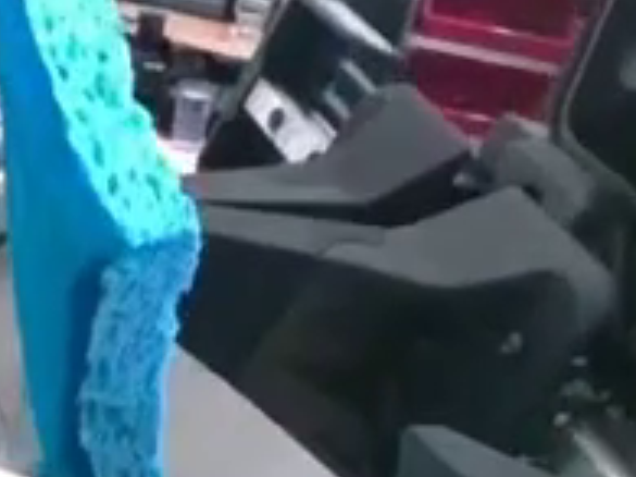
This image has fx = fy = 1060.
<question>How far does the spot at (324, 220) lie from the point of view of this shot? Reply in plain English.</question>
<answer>Measured from the camera, the spot at (324, 220) is 19.3 cm away.</answer>
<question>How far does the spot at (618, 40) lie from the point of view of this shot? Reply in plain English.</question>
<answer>Measured from the camera, the spot at (618, 40) is 22.2 cm away.</answer>
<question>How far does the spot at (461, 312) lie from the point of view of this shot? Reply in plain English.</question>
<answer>Measured from the camera, the spot at (461, 312) is 18.3 cm away.</answer>
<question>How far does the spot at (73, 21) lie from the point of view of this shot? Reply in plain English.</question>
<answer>Measured from the camera, the spot at (73, 21) is 11.1 cm away.</answer>
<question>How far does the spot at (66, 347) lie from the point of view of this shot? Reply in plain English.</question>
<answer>Measured from the camera, the spot at (66, 347) is 10.6 cm away.</answer>
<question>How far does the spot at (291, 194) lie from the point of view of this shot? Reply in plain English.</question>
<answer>Measured from the camera, the spot at (291, 194) is 19.1 cm away.</answer>
